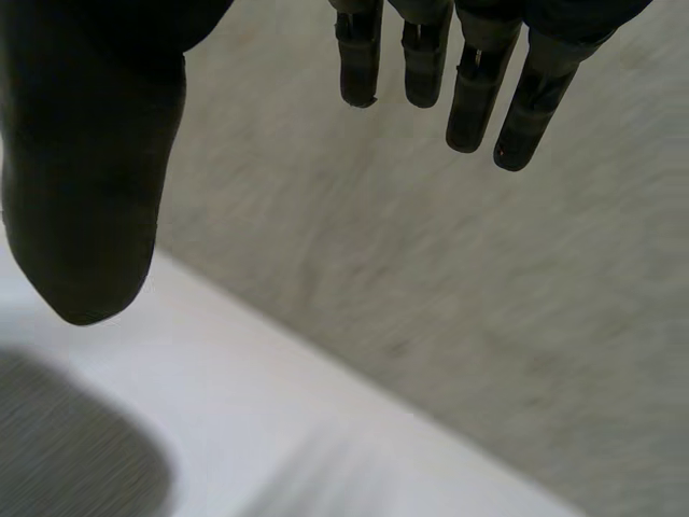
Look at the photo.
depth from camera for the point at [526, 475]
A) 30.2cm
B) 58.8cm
B)
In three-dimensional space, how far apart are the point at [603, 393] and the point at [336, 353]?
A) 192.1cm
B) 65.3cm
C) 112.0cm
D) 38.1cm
D)
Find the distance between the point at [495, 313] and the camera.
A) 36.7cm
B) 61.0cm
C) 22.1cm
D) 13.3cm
B)
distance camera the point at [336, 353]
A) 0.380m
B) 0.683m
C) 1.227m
B)
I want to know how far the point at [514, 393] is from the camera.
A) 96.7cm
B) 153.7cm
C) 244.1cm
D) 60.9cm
D)
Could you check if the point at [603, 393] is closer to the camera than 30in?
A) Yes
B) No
A)
